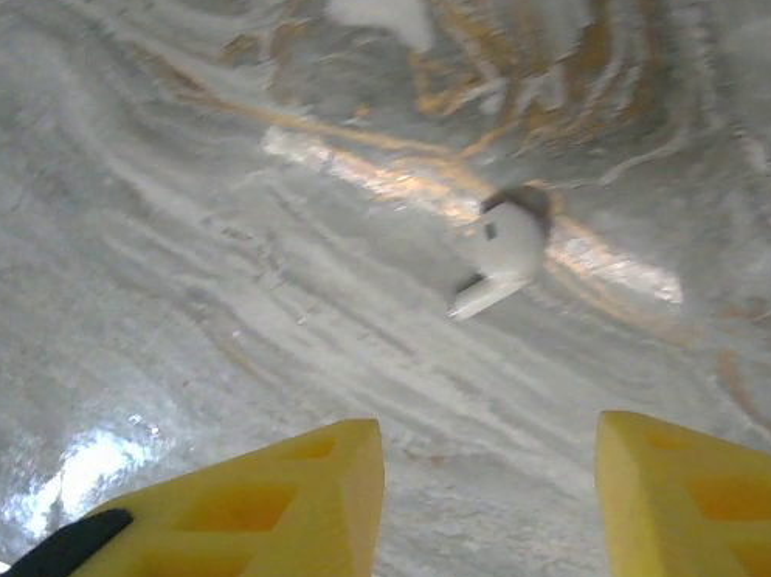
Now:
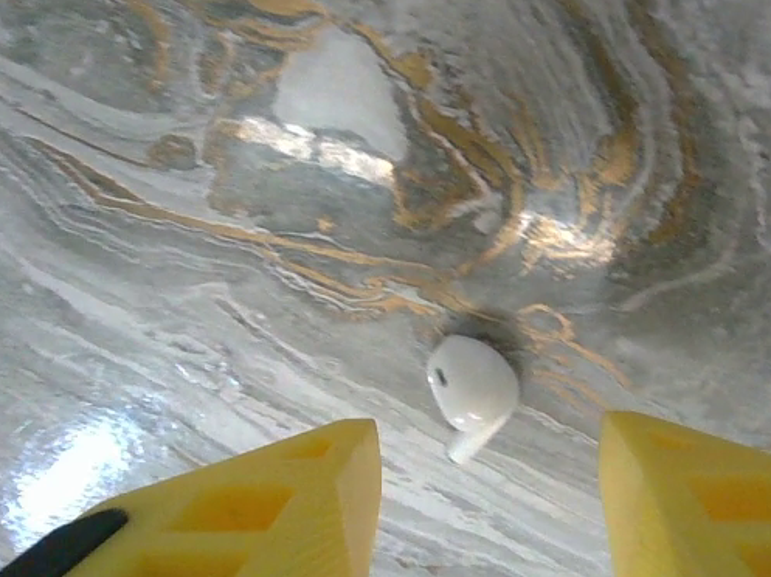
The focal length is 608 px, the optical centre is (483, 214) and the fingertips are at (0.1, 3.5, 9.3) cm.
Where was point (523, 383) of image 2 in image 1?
[518, 259]
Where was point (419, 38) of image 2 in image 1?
out of view
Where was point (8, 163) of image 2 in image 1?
[105, 65]
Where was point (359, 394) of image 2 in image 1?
[381, 275]
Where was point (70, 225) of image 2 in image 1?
[150, 120]
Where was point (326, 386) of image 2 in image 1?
[353, 268]
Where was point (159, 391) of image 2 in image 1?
[206, 279]
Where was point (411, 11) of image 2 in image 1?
out of view
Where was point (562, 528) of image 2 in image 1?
[551, 409]
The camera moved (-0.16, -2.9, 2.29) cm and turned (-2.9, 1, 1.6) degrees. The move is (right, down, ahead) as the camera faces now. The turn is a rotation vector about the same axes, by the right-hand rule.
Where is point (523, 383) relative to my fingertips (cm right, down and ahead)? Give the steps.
Same point in image 1: (518, 259)
Lens distortion: small
With the camera's turn undone = (518, 259) rotated by (2.9, -1, -1.6) degrees = (508, 227)
Shift in y = 227 - 383 = -156 px
Pixels from centre = 227 - 214 = 13 px
Depth = (focal length × move down - pixels from centre × move ahead) / shift = (608 × (-2.9) - 13 × 2.29) / (-156) = (-1763.2 - 29.77) / (-156) = -1792.97 / (-156) = 11.5 cm
Right of the camera = (x - centre x) × depth / focal length = (523 - 483) × 11.5 / 608 = 0.8 cm
Down from the camera = (y - centre y) × depth / focal length = (383 - 214) × 11.5 / 608 = 3.2 cm
Offset = (right, down, depth) - fingertips = (0.8, 3.2, 11.5) - (0.1, 3.5, 9.3) = (0.7, -0.3, 2.2) cm
Between the fingers? no
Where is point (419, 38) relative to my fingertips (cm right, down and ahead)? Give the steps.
Same point in image 1: out of view, so can't triangulate
Estimated depth ≈ 8.3 cm
Right of the camera = (x - centre x) × depth / focal length = (419 - 483) × 8.3 / 608 = -0.9 cm
Down from the camera = (y - centre y) × depth / focal length = (38 - 214) × 8.3 / 608 = -2.4 cm
Offset = (right, down, depth) - fingertips = (-0.9, -2.4, 8.3) - (0.1, 3.5, 9.3) = (-1.0, -5.9, -1.0) cm
Between the fingers? no
